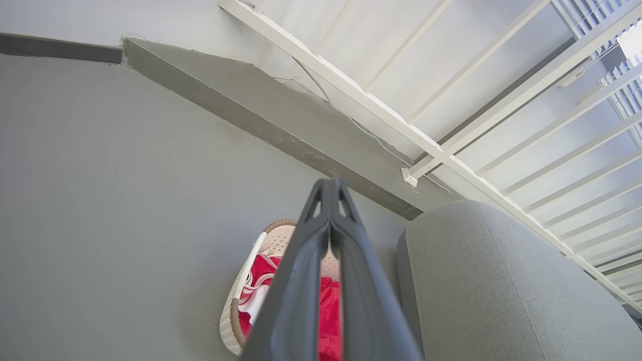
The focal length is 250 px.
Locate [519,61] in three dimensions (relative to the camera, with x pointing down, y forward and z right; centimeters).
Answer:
(-40.9, 87.1, 73.4)

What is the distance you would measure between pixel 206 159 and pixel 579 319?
874mm

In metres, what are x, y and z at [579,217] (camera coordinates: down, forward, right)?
(0.212, 1.101, 1.233)

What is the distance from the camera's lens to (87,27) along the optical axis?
0.511 meters

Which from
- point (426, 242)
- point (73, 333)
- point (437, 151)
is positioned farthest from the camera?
point (437, 151)

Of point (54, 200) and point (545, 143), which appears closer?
point (54, 200)

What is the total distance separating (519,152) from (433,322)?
0.741 m

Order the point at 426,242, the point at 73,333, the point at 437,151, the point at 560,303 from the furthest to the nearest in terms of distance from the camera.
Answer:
the point at 437,151
the point at 426,242
the point at 560,303
the point at 73,333

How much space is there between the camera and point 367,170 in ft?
2.877

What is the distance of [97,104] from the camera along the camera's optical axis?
523 millimetres

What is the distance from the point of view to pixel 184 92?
2.195 ft

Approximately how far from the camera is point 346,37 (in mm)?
883

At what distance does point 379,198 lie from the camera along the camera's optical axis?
901 mm

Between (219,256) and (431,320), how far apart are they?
0.475 m

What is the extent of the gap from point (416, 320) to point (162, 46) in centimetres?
93.6

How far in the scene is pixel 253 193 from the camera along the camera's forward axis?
62.8 centimetres

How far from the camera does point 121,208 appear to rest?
0.441 metres

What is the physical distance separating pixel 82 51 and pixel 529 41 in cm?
132.6

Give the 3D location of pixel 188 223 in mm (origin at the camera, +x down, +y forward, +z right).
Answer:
(104, 495, -266)

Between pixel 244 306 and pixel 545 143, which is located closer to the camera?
pixel 244 306

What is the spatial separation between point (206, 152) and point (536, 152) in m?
1.188

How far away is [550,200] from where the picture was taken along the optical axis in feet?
3.445

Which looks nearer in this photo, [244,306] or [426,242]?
[244,306]
